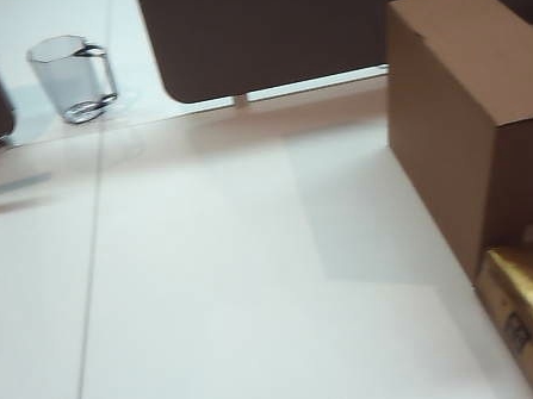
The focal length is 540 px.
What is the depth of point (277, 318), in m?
0.492
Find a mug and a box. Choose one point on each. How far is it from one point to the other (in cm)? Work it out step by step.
Mug: at (75, 79), depth ≈ 75.4 cm
Box: at (491, 122), depth ≈ 37.7 cm
Difference in the image plane ≈ 43.0 cm
Depth difference = 75.4 - 37.7 = 37.7 cm
Distance = sqrt(difference in the image plane^2 + depth difference^2) = sqrt(43.0^2 + 37.7^2) = 57.2 cm
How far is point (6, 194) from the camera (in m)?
0.699
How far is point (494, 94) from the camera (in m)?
0.397
